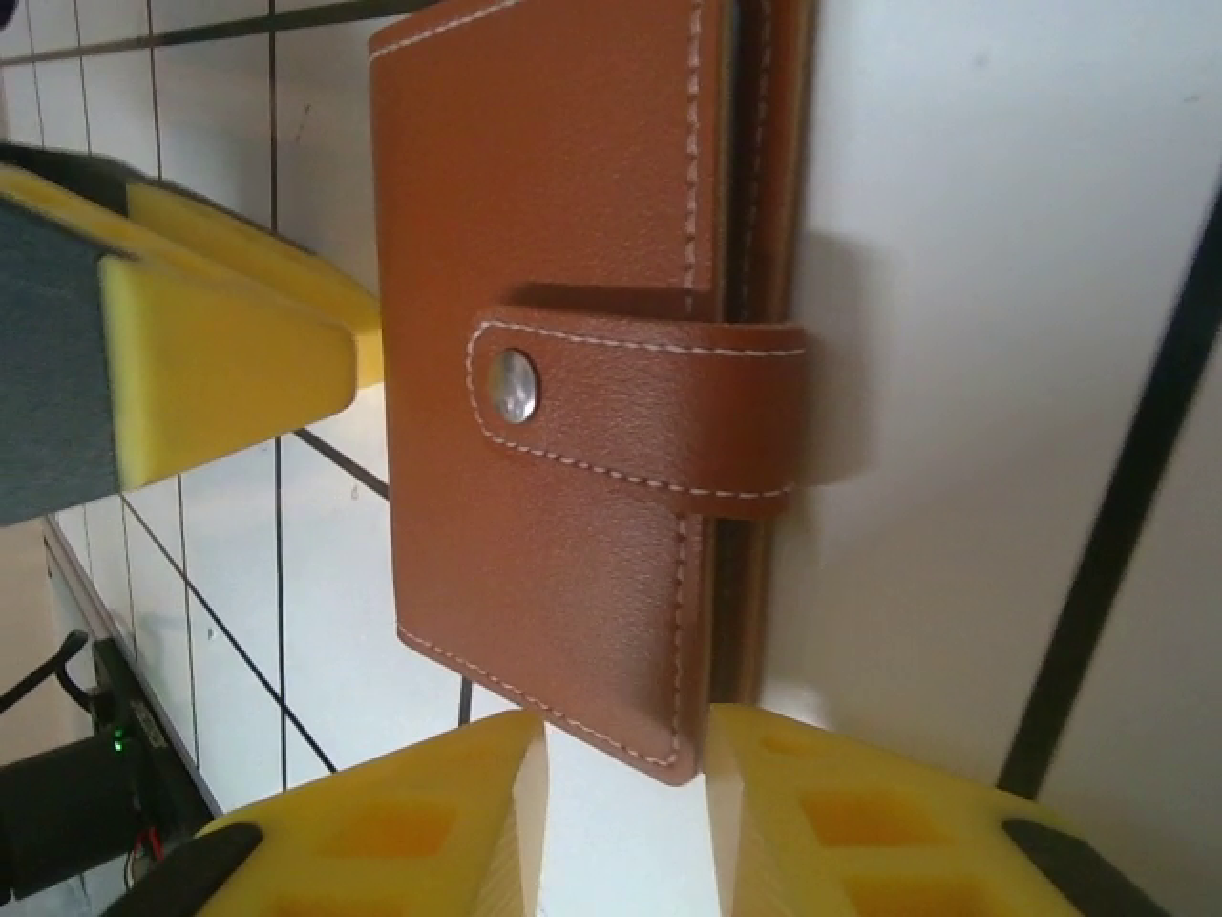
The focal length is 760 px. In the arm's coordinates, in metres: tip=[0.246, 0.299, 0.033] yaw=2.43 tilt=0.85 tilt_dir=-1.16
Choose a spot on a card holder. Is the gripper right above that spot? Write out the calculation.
Card holder: pixel (575, 383)
Going straight down, the gripper lands at: (671, 723)
Offset right in the image ~ -0.008 m
Offset up in the image ~ 0.045 m
Image right, in the arm's axes = (cos(yaw), sin(yaw)) = (cos(2.43), sin(2.43)) = (-0.757, 0.653)
Image up, in the arm's axes = (-sin(yaw), cos(yaw)) = (-0.653, -0.757)
Move = offset right * image right + offset up * image up = -0.008 * (-0.757, 0.653) + 0.045 * (-0.653, -0.757) = (-0.023, -0.039) m
Target = tip + move = (0.246, 0.299) + (-0.023, -0.039) = (0.223, 0.260) m
Length of the move = sqrt((-0.023)**2 + (-0.039)**2) = 0.045 m
Lined up (within 0.02 m)? 0.045 >= 0.02, so no
